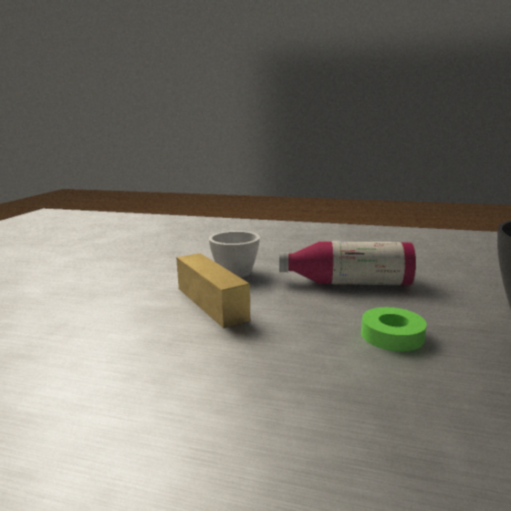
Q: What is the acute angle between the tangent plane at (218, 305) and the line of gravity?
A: ~0°
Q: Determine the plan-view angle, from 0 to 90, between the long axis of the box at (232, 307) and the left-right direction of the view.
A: ~59°
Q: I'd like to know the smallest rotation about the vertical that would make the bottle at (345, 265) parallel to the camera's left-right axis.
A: ~5°
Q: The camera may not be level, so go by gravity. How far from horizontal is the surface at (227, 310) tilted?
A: ~90°
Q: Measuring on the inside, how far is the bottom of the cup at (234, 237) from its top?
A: ~0.051 metres
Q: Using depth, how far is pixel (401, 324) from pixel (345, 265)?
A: ~0.129 metres
